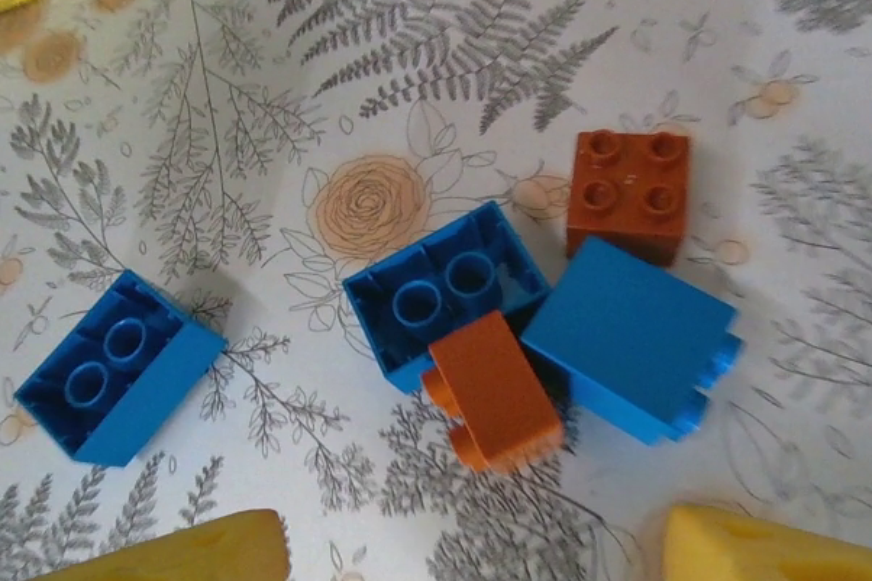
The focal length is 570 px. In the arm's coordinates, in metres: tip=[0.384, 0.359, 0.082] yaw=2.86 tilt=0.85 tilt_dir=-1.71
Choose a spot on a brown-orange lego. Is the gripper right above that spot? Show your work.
Brown-orange lego: at (629, 190)
Going straight down, the gripper lands at: (509, 544)
Gap right in the picture ≈ 0.038 m
Gap up in the picture ≈ 0.088 m
Picture right, in the arm's axes = (cos(yaw), sin(yaw)) = (cos(2.86), sin(2.86)) = (-0.961, 0.278)
Picture up, in the arm's axes = (-sin(yaw), cos(yaw)) = (-0.278, -0.961)
Move = gap right × picture right + gap up × picture up = 0.038 × (-0.961, 0.278) + 0.088 × (-0.278, -0.961) = (-0.061, -0.074) m
Target = tip + move = (0.384, 0.359) + (-0.061, -0.074) = (0.323, 0.285) m
Length of the move = √((-0.061)² + (-0.074)²) = 0.096 m
Lined up (within 0.02 m)? 0.096 ≥ 0.02, so no
